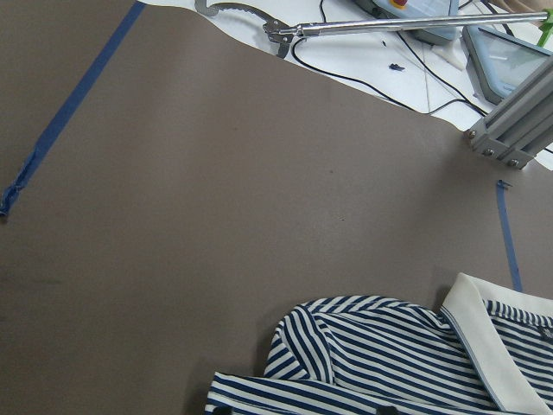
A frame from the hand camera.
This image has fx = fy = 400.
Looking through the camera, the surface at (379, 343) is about 27.1 cm away.
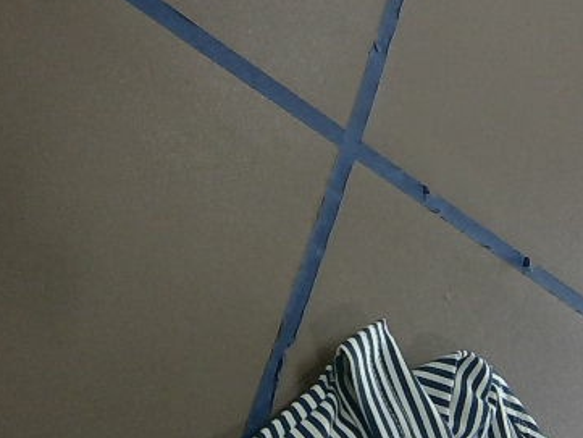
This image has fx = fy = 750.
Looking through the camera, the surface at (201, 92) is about 31.0 cm away.
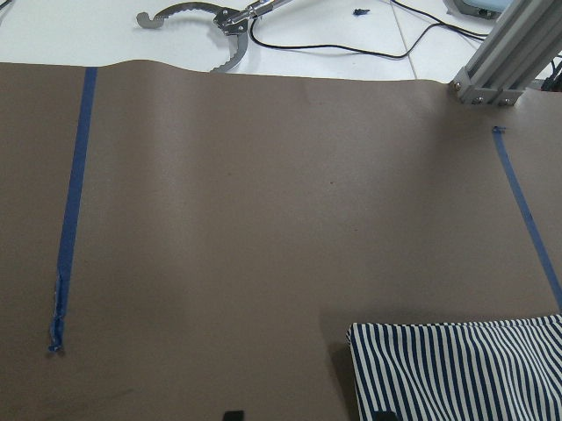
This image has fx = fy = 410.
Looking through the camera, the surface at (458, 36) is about 66.4 cm away.
